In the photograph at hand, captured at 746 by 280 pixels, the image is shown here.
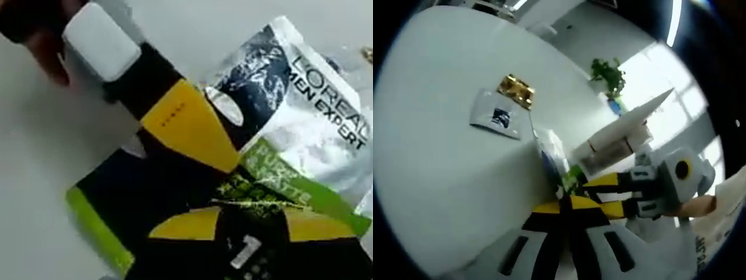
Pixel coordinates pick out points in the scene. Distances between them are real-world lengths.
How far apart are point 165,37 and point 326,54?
0.14 metres

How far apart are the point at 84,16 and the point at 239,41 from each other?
16.5cm

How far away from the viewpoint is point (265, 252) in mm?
118

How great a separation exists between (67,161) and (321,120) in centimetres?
15.1

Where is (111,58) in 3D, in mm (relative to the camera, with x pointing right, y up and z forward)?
(-30, 30, 113)

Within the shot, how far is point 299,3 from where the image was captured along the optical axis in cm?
28.2

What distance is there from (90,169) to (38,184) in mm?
37

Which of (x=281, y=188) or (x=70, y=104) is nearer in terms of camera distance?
(x=281, y=188)

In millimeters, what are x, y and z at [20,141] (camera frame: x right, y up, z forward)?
(-121, -7, 197)

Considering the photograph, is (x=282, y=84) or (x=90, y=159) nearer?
(x=282, y=84)

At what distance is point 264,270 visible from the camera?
0.11 meters

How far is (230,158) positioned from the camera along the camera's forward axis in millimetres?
121

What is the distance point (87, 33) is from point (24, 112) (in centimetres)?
14.3

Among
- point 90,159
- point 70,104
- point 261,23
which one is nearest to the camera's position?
point 90,159

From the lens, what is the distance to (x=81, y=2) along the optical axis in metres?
0.12

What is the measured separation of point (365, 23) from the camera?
245 millimetres

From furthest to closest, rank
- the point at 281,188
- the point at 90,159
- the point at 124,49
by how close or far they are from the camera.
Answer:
the point at 90,159
the point at 281,188
the point at 124,49

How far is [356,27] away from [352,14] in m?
0.03

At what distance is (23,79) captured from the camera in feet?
0.82

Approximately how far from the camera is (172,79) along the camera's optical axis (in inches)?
4.69

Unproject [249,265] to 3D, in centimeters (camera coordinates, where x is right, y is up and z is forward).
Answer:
(2.3, -5.3, 11.5)

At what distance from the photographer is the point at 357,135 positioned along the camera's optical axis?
0.473ft

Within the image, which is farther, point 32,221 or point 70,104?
point 70,104
